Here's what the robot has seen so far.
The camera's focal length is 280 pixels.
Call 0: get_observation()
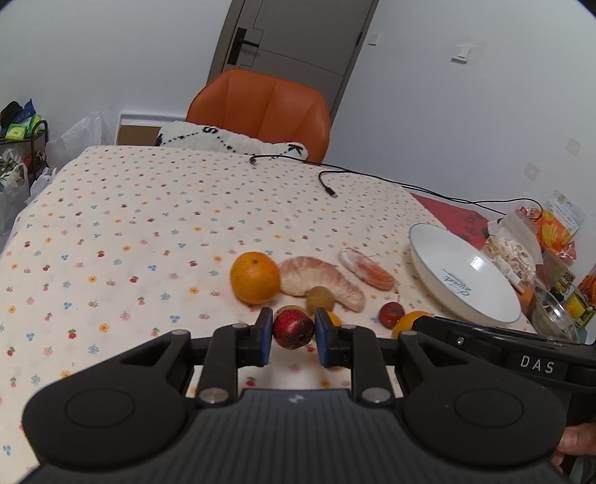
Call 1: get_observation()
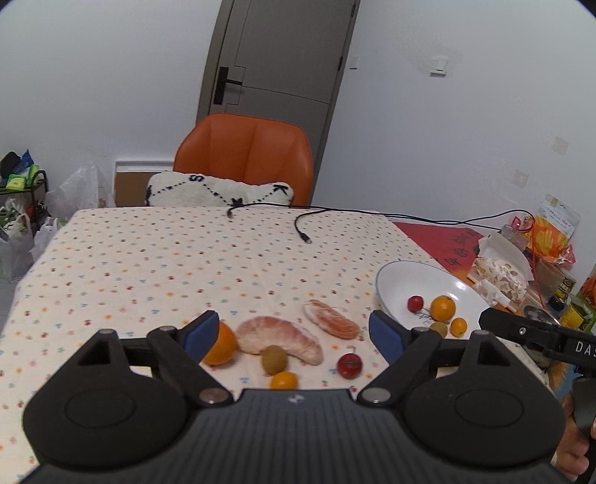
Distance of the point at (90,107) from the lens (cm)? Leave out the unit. 110
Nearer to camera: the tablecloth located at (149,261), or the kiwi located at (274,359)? kiwi
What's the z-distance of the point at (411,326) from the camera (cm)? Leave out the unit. 33
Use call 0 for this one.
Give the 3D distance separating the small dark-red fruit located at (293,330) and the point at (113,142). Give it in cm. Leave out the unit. 162
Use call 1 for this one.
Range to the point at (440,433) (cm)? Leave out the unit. 4
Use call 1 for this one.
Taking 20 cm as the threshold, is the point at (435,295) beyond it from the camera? Yes.
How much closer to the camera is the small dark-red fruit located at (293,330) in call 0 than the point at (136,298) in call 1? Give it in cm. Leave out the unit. 14
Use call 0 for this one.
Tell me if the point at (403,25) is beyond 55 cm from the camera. Yes.
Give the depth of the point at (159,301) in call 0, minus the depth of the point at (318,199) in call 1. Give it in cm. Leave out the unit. -173
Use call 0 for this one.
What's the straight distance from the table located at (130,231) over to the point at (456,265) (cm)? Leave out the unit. 44
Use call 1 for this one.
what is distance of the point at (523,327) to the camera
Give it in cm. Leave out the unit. 14
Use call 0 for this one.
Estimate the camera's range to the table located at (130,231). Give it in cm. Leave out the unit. 24
